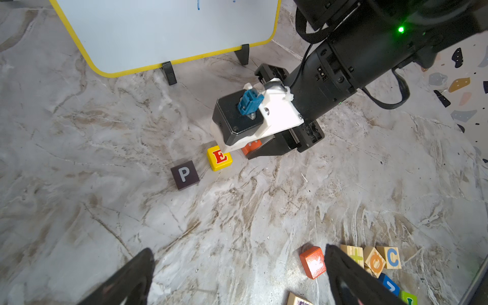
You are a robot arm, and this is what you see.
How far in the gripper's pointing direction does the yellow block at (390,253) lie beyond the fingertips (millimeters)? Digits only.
119

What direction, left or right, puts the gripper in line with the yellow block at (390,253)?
right

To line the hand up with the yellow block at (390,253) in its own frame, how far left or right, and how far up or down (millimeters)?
right: 241; down: 165

